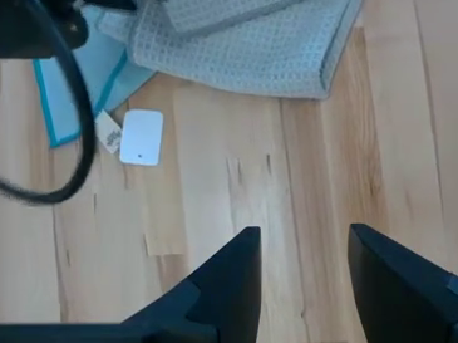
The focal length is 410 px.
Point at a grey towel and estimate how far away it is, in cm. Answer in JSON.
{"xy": [245, 34], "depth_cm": 36.1}
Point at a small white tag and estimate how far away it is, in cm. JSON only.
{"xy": [142, 128], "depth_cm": 37.2}
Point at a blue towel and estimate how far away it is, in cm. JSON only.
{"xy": [114, 76], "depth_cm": 37.7}
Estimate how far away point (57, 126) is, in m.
0.386
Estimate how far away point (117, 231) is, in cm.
37.3
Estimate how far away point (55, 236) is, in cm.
38.3
